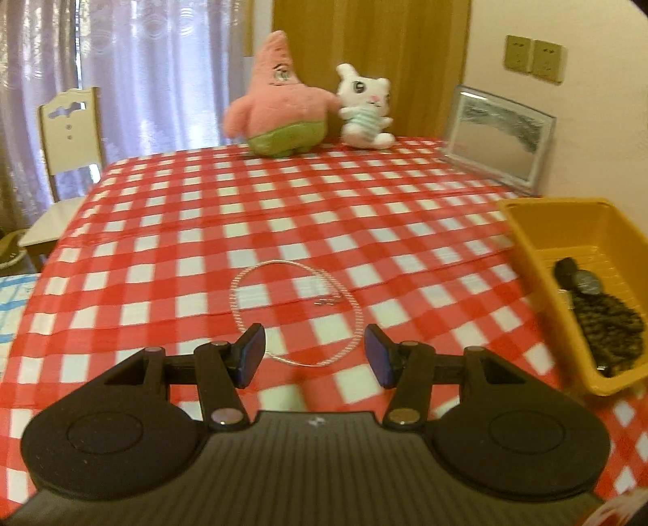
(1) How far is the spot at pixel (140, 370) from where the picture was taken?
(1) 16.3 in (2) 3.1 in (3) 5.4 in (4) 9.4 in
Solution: 2
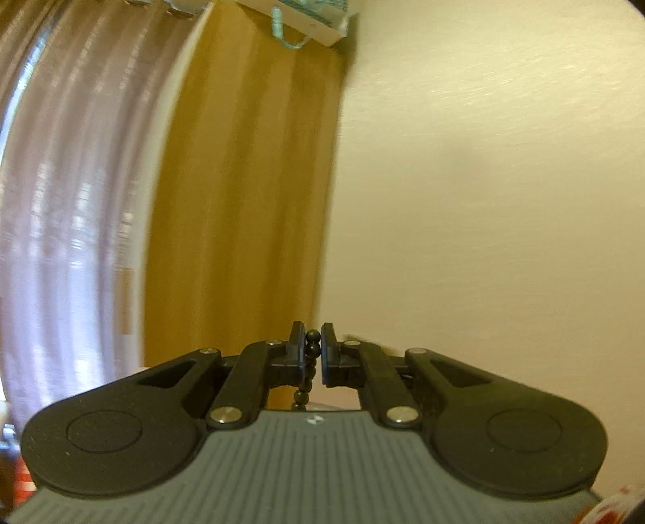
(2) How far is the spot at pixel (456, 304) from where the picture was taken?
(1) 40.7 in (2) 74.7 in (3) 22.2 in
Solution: 3
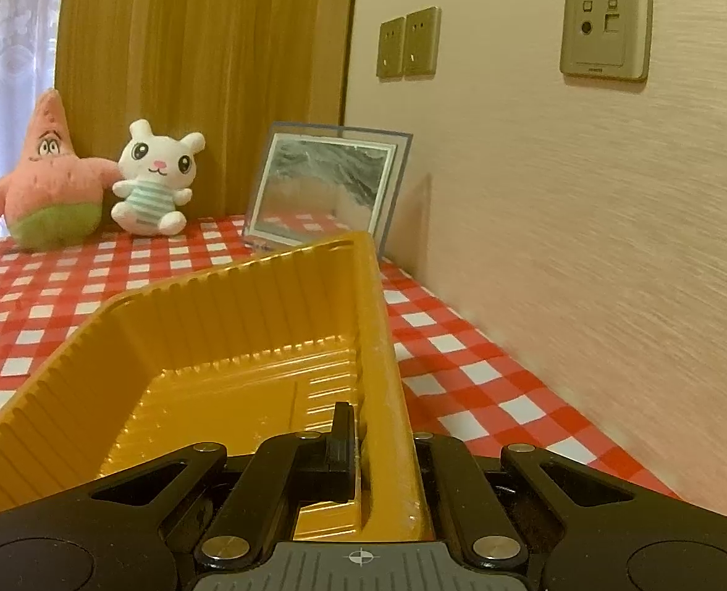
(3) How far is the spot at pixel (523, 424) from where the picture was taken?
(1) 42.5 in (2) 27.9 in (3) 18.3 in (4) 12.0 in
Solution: 4
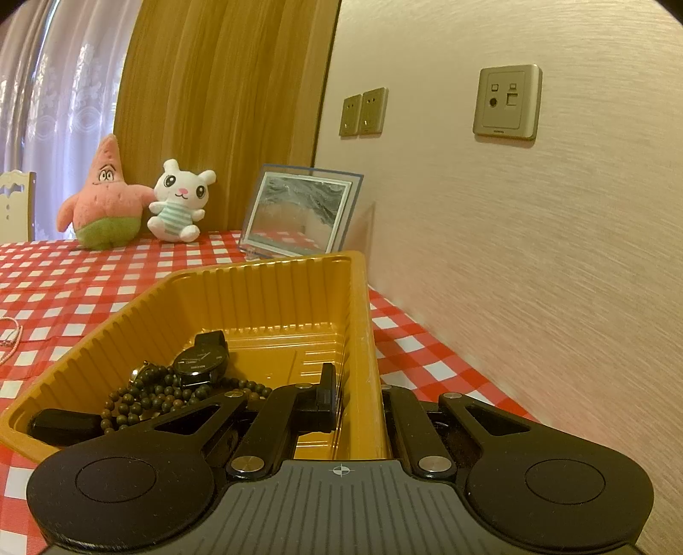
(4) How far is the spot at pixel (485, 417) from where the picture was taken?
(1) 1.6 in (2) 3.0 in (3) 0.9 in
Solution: 2
